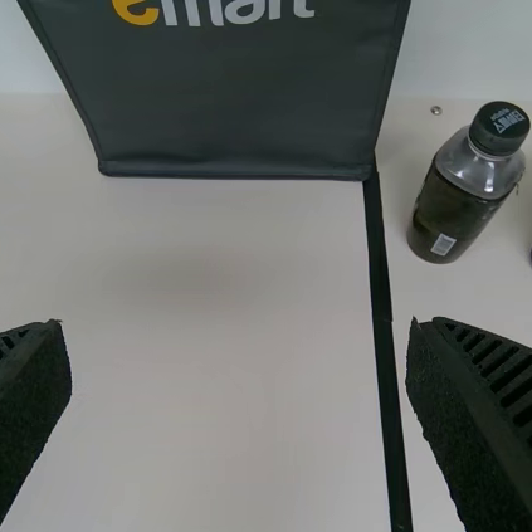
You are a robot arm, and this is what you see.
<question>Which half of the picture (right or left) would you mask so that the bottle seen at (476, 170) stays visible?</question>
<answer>Left</answer>
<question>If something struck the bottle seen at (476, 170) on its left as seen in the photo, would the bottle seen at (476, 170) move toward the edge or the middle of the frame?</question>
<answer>The edge</answer>
